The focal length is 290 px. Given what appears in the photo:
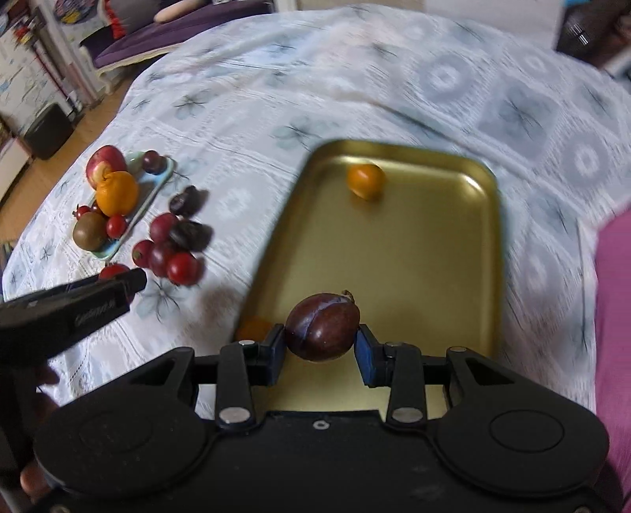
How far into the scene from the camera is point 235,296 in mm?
278

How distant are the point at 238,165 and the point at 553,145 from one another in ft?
1.494

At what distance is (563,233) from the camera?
1.002ft

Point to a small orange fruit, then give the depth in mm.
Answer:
(365, 180), 292 mm

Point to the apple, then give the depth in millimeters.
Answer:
(105, 164), 343 millimeters

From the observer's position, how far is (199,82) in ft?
1.498

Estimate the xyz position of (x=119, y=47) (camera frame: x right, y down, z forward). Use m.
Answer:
(-1.318, -1.373, 1.163)

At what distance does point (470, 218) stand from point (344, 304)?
0.217 meters

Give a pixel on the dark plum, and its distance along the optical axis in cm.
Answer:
(322,326), 13.0 cm

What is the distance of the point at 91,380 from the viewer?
264 mm

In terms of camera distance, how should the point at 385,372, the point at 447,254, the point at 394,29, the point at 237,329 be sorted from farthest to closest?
the point at 394,29 > the point at 447,254 > the point at 237,329 > the point at 385,372

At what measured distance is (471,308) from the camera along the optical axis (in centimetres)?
24.3

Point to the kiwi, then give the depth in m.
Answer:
[90, 236], 0.323 m

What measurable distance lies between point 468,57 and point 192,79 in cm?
62.9

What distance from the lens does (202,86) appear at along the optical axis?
442 millimetres

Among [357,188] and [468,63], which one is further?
[468,63]

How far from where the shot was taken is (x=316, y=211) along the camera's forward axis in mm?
313

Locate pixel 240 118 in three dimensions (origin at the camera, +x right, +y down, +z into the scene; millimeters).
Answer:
(-131, -223, 415)

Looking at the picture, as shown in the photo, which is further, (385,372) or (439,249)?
(439,249)

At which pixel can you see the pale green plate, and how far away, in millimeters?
(160, 186), 382 millimeters

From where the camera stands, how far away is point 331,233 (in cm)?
29.9

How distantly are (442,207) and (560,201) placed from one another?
24.0 centimetres

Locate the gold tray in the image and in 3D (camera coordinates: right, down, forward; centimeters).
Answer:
(454, 253), at (12.9, -0.7, 27.1)
